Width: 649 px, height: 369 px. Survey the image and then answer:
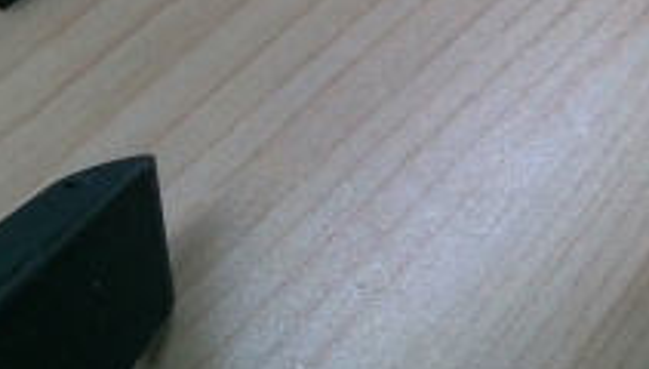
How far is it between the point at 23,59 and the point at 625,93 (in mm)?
75

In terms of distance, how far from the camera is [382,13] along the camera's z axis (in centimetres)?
8.5

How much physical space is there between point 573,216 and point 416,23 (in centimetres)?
3.2

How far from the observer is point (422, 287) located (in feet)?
0.233

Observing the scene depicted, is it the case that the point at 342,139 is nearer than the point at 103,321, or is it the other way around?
the point at 103,321

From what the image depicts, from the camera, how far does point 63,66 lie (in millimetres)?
87

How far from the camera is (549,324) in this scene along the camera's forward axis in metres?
0.068

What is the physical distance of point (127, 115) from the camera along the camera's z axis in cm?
8.3

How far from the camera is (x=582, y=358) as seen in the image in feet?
0.218

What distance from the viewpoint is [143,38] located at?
88 mm

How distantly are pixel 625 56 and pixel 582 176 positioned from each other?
0.018 metres

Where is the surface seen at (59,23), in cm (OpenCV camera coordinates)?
(-3.4, -2.1, 9.0)

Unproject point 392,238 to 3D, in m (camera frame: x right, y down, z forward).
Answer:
(0.008, 0.006, 0.074)

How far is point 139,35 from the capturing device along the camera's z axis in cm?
8.8

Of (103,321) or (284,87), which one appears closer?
(103,321)

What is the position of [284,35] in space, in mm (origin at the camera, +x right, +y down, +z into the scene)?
(-5, -19, 85)

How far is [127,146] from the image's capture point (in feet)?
0.267

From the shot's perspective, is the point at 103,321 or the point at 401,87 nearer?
the point at 103,321
